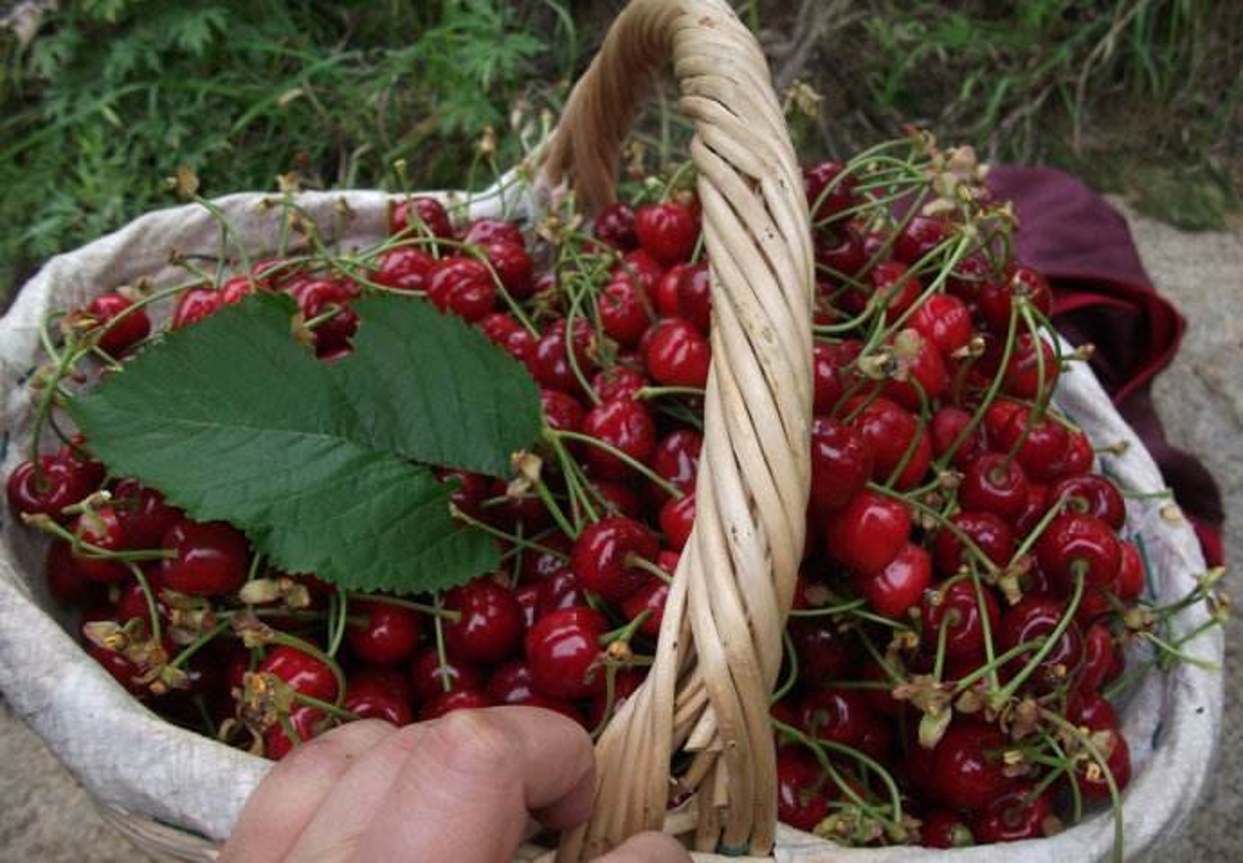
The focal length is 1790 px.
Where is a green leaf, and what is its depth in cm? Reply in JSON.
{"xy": [321, 436], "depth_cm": 41.2}
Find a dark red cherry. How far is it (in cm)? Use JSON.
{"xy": [566, 653], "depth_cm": 39.7}
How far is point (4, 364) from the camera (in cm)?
47.1
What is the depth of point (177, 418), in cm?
40.6
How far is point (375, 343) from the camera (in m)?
0.423
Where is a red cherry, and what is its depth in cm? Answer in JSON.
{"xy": [525, 690], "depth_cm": 41.4}
